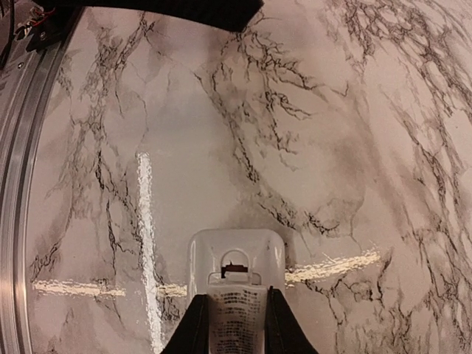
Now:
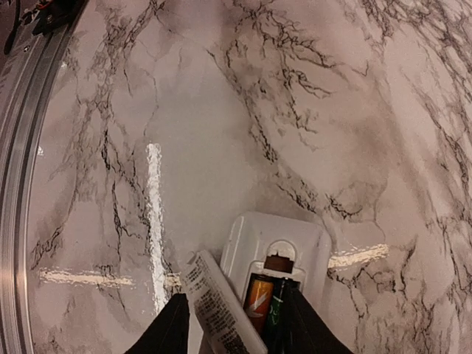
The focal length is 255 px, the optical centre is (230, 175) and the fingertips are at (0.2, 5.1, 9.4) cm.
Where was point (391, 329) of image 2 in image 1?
[370, 335]
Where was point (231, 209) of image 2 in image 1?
[217, 227]
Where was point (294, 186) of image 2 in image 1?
[275, 204]
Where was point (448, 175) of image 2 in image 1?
[424, 190]
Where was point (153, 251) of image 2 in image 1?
[146, 265]
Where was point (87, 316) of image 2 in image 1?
[85, 326]
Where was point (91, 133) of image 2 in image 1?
[85, 154]
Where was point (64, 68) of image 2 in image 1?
[58, 87]
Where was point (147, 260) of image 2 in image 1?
[141, 274]
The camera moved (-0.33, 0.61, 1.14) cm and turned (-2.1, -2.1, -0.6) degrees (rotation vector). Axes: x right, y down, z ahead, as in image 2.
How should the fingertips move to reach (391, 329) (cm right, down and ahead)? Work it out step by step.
Match in image 1: (370, 335)
Lens distortion: too large to triangulate
Depth by eye: about 10.1 cm
Right of the camera: about 8.8 cm
Down from the camera: about 8.3 cm
From the fingertips = (right, down, depth) - fingertips = (8.8, 8.3, 10.1) - (0.2, 5.1, 9.4) = (8.6, 3.2, 0.7) cm
Between the fingers? no
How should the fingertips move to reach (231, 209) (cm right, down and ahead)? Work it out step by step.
Match in image 1: (217, 227)
Lens distortion: small
With the camera's turn undone = (217, 227) rotated by (2.1, 2.1, 0.6) degrees = (226, 217)
Parallax in y = 217 - 209 = 8 px, too small to triangulate
Depth by eye: about 13.3 cm
Right of the camera = (x - centre x) * depth / focal length = (231 - 230) * 13.3 / 255 = 0.1 cm
Down from the camera = (y - centre y) * depth / focal length = (209 - 175) * 13.3 / 255 = 1.8 cm
From the fingertips = (right, down, depth) - fingertips = (0.1, 1.8, 13.3) - (0.2, 5.1, 9.4) = (-0.1, -3.3, 3.9) cm
Between the fingers? no
